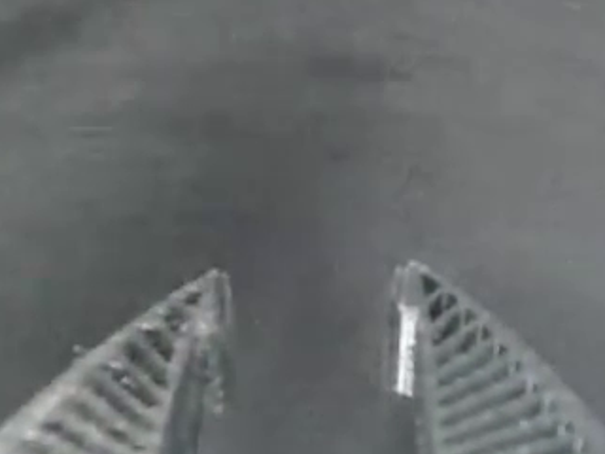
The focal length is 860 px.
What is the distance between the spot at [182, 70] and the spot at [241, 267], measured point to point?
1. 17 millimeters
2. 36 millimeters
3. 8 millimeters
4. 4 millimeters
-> 2
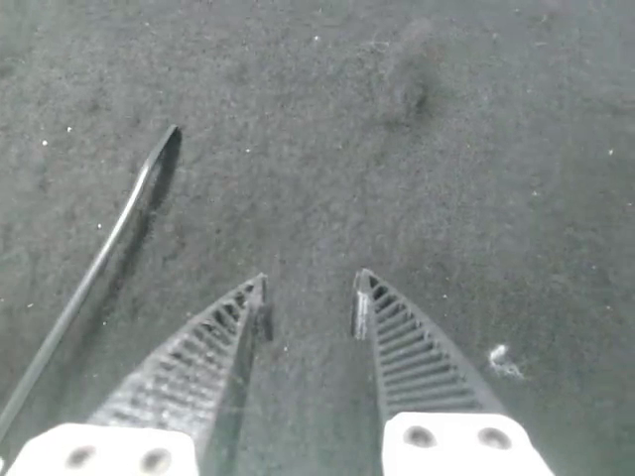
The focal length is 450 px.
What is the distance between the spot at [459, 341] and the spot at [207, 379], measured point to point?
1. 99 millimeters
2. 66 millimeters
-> 1
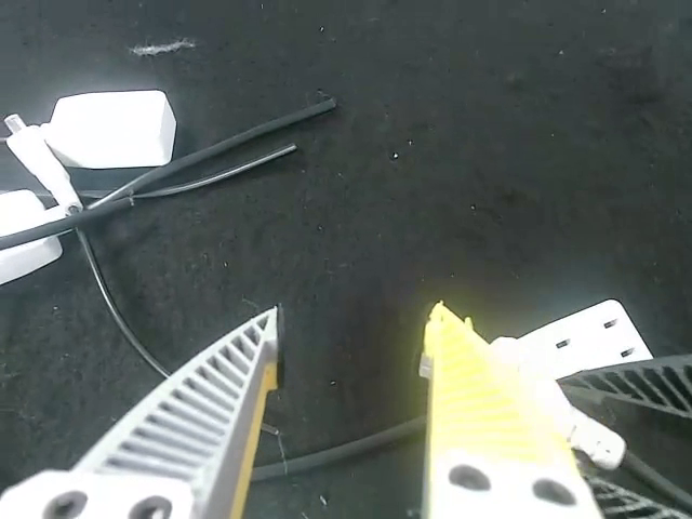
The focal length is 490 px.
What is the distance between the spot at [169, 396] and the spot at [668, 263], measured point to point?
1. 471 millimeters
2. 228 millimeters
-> 2
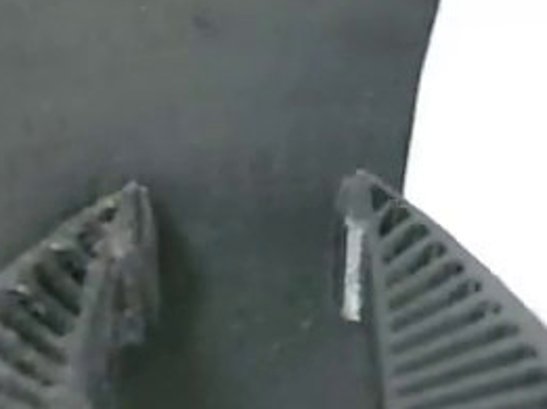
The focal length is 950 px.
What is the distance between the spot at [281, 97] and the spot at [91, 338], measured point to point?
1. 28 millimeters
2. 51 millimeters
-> 2
